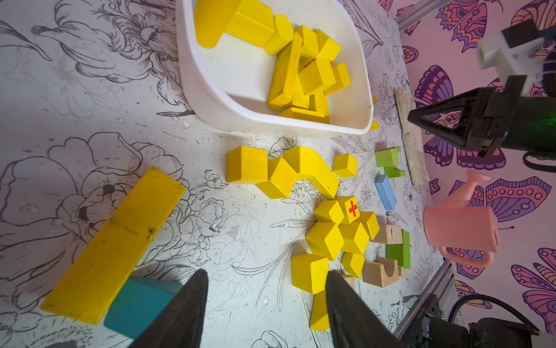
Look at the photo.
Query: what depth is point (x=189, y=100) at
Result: 167 mm.
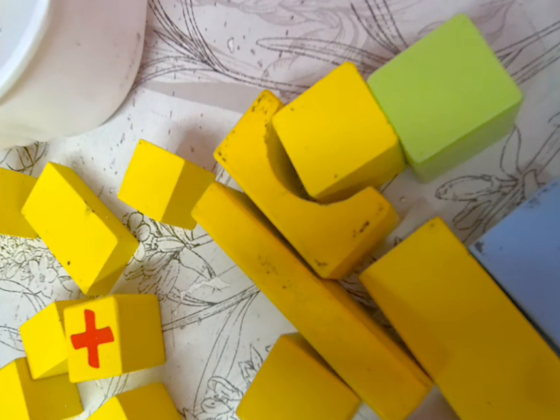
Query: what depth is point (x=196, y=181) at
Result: 177 mm.
